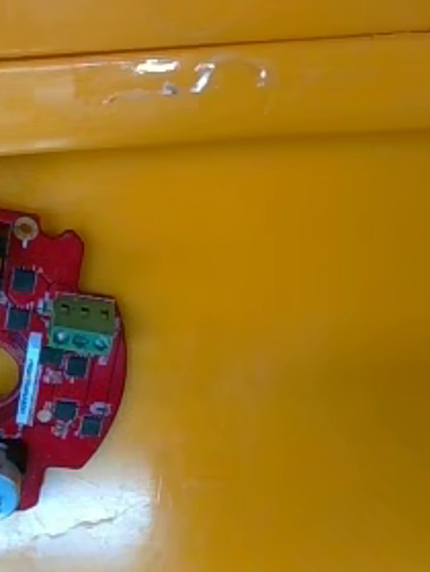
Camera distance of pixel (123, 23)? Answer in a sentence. Pixel (123, 23) lies at roughly 125mm from the camera.
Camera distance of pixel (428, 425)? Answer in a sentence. Pixel (428, 425) lies at roughly 227mm from the camera.
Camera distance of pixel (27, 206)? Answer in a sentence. Pixel (27, 206) lies at roughly 202mm from the camera.
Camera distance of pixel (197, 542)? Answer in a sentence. Pixel (197, 542) lies at roughly 243mm from the camera.
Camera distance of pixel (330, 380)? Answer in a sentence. Pixel (330, 380) lies at roughly 222mm from the camera.
